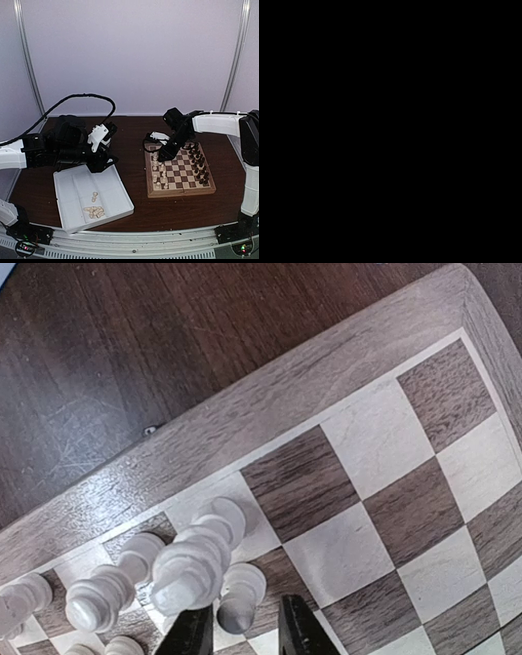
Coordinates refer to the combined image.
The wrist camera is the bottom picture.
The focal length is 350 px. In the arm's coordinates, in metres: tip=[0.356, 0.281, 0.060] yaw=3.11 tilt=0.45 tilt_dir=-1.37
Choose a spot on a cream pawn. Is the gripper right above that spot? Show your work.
Cream pawn: pixel (240, 587)
Going straight down, the gripper lands at: (245, 611)
Error right in the image: about -0.002 m
Error up in the image: about 0.005 m
Image right, in the arm's axes = (cos(yaw), sin(yaw)) = (cos(3.11), sin(3.11)) = (-1.000, 0.032)
Image up, in the arm's axes = (-sin(yaw), cos(yaw)) = (-0.032, -1.000)
Move = error right * image right + error up * image up = -0.002 * (-1.000, 0.032) + 0.005 * (-0.032, -1.000) = (0.002, -0.005) m
New position = tip + move = (0.356, 0.281) + (0.002, -0.005) = (0.358, 0.276) m
Length of the move = sqrt(0.002^2 + (-0.005)^2) = 0.005 m
Lined up (within 0.02 m)? 0.005 < 0.02, so yes
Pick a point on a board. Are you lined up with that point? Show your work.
Board: pixel (399, 316)
Going straight down, the gripper lands at: (245, 611)
Error right in the image: about 0.052 m
Error up in the image: about 0.092 m
Image right, in the arm's axes = (cos(yaw), sin(yaw)) = (cos(3.11), sin(3.11)) = (-1.000, 0.032)
Image up, in the arm's axes = (-sin(yaw), cos(yaw)) = (-0.032, -1.000)
Move = error right * image right + error up * image up = 0.052 * (-1.000, 0.032) + 0.092 * (-0.032, -1.000) = (-0.055, -0.090) m
New position = tip + move = (0.356, 0.281) + (-0.055, -0.090) = (0.301, 0.191) m
Length of the move = sqrt((-0.055)^2 + (-0.090)^2) = 0.105 m
Lined up (within 0.02 m)? 0.105 >= 0.02, so no
